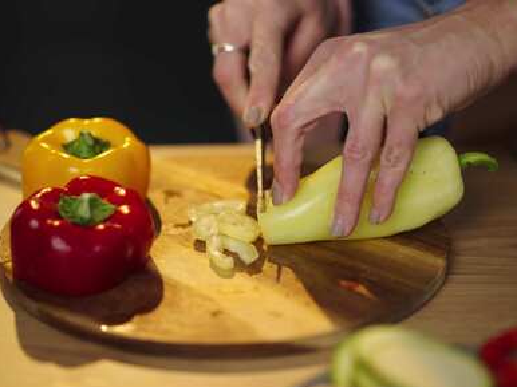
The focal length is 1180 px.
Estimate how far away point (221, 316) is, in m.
0.64
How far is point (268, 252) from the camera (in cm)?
70.1
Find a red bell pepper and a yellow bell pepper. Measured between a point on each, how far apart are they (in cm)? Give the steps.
Red bell pepper: at (81, 236), depth ≈ 65.1 cm
Yellow bell pepper: at (409, 209), depth ≈ 70.7 cm
Offset in the image plane ≈ 18.9 cm
Depth offset = 70.7 - 65.1 = 5.6 cm
Total distance = √(offset in the image plane² + depth offset²) = √(18.9² + 5.6²) = 19.7 cm
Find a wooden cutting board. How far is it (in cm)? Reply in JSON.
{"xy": [248, 296], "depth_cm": 65.5}
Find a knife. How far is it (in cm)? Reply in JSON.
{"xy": [260, 160], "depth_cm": 74.0}
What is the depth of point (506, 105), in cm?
86.2
